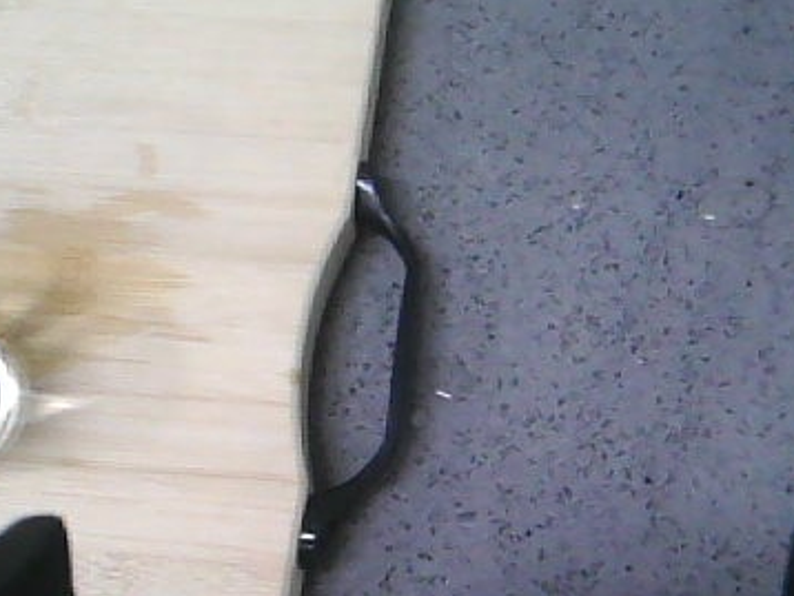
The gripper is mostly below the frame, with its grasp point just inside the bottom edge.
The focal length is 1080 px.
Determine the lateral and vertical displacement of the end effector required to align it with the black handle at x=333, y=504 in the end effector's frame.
left 2.5 cm, down 7.1 cm

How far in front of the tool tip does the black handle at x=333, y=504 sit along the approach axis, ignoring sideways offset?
13.1 cm

